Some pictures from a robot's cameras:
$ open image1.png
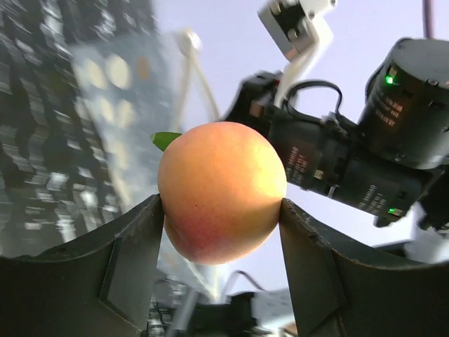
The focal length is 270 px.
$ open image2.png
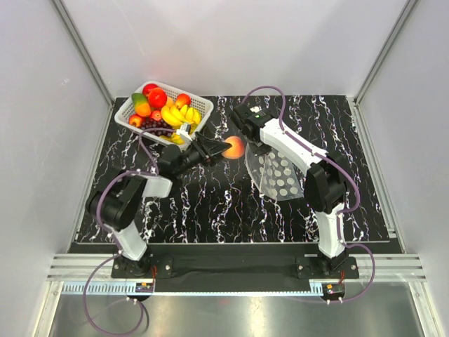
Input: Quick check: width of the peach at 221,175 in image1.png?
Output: Around 6.3cm across.
